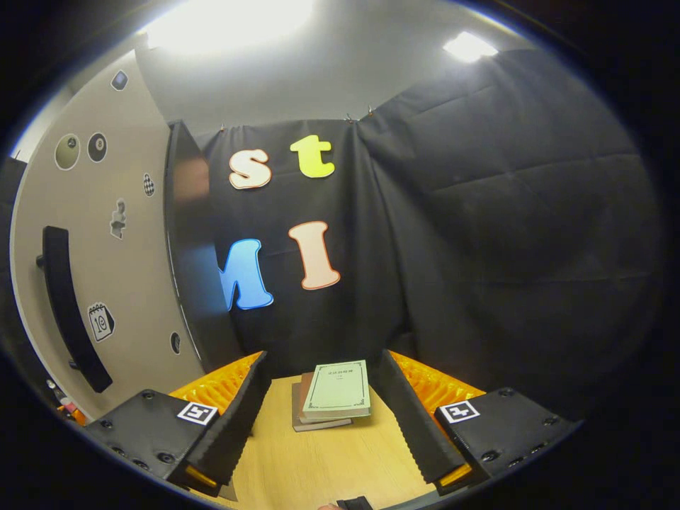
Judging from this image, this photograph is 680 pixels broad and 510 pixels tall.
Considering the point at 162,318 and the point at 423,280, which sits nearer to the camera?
the point at 162,318

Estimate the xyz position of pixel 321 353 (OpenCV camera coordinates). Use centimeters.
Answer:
(-7.0, 46.6, 85.7)

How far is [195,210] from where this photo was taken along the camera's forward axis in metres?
0.49

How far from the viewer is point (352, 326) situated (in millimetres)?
894

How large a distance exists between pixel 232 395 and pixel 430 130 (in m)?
0.89

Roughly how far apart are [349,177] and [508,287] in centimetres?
80.1

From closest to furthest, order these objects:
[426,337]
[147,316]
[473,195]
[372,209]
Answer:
[147,316] < [473,195] < [426,337] < [372,209]

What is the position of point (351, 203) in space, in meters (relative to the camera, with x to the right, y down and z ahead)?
(0.052, -0.251, 0.950)

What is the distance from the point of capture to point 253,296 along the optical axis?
81.4cm

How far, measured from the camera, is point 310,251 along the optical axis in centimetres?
89.4

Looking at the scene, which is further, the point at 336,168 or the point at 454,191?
the point at 336,168

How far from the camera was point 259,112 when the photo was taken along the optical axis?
0.91 m

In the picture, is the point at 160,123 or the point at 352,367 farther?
the point at 352,367

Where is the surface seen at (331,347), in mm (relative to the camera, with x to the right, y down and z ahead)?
(-29, 435, 868)

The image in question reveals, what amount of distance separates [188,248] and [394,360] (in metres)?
0.46

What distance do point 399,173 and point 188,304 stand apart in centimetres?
81.7

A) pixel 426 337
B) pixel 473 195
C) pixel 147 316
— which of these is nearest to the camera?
pixel 147 316

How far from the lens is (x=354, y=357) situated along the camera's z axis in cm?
88.3

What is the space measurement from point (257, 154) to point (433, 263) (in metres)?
0.89

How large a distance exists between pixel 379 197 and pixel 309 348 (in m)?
0.76

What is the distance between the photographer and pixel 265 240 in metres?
0.86

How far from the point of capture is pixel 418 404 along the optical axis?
77 millimetres

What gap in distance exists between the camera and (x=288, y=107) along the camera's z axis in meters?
0.95
